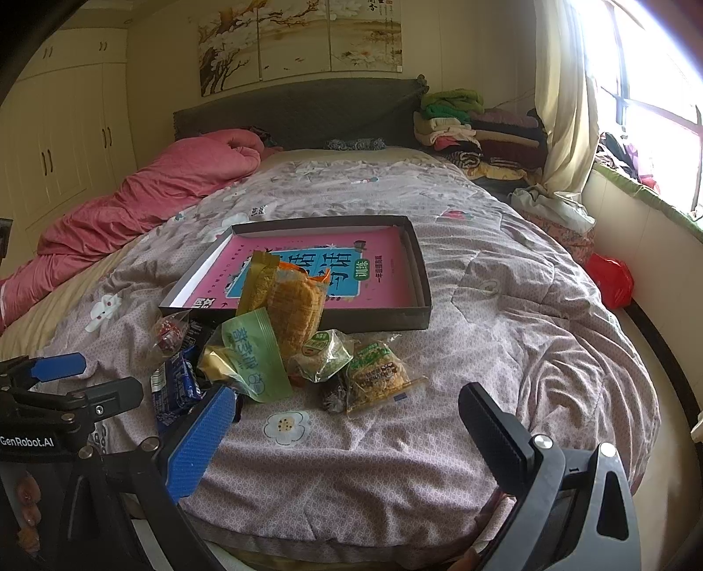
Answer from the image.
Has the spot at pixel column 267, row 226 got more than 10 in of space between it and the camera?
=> yes
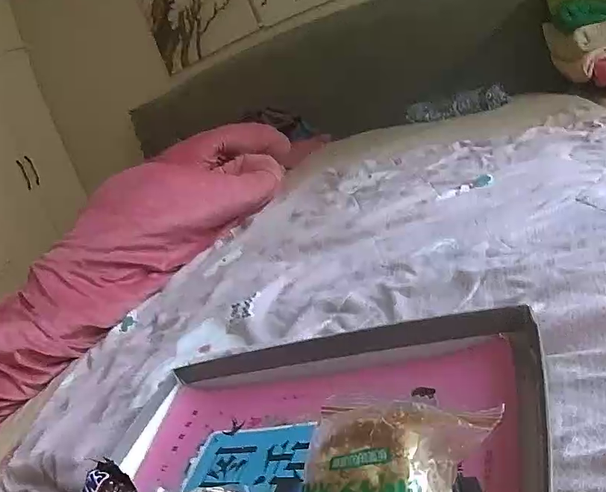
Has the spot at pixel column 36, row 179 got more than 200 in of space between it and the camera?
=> no
